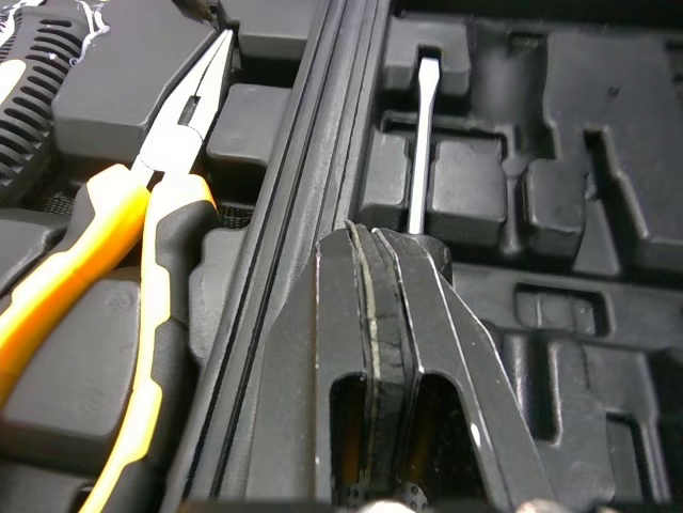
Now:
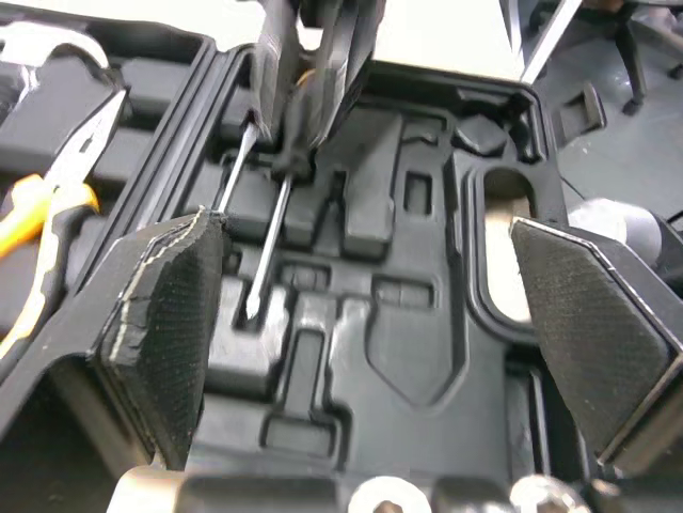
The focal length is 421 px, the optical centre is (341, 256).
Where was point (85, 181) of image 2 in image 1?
[194, 167]
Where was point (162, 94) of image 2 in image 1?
[287, 31]
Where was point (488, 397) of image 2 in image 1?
out of view
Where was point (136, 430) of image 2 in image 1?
on the gripper
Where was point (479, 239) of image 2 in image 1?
out of view
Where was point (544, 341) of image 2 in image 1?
on the gripper
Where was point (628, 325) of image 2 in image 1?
on the gripper
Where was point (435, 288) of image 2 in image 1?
out of view
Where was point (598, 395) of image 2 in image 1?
on the gripper
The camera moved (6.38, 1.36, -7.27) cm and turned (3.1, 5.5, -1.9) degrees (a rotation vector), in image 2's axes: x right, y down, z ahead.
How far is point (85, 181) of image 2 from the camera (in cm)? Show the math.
Same point in image 1: (194, 167)
Lens distortion: small
With the camera's turn undone = (194, 167) rotated by (-3.1, -5.5, 1.9) degrees = (152, 182)
Parallax in x = 152 − 85 = 67 px
Pixels from centre = 152 − 341 = -189 px
Depth = (focal length × move right − pixels from centre × move ahead) / parallax = (421 × 6.38 − (-189) × (-7.27)) / 67 = (2685.98 − 1374.03) / 67 = 1311.95 / 67 = 19.6 cm
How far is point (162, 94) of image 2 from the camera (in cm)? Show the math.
Same point in image 1: (287, 31)
Lens distortion: small
With the camera's turn undone = (287, 31) rotated by (-3.1, -5.5, 1.9) degrees = (254, 54)
Parallax in x = 254 − 162 = 92 px
Pixels from centre = 254 − 341 = -87 px
Depth = (focal length × move right − pixels from centre × move ahead) / parallax = (421 × 6.38 − (-87) × (-7.27)) / 92 = (2685.98 − 632.49) / 92 = 2053.49 / 92 = 22.3 cm
